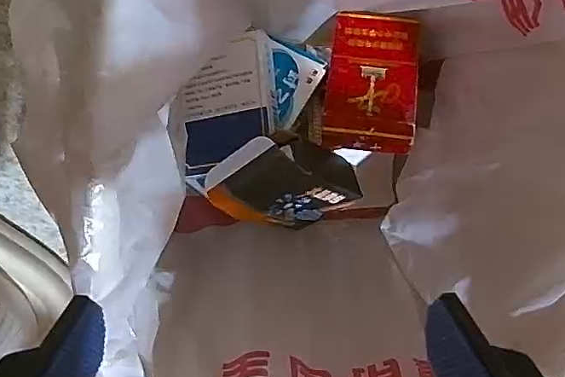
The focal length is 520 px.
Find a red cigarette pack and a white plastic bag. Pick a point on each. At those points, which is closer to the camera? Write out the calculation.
Red cigarette pack: at (371, 86), depth ≈ 31.3 cm
White plastic bag: at (524, 146), depth ≈ 24.6 cm
Comparison: 24.6 < 31.3
Answer: white plastic bag
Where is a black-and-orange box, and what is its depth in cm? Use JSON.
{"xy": [285, 188], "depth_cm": 27.7}
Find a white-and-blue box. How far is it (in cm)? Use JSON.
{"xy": [243, 95], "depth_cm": 31.4}
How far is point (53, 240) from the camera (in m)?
0.370
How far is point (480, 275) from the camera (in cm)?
26.0
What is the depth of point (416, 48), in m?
0.317
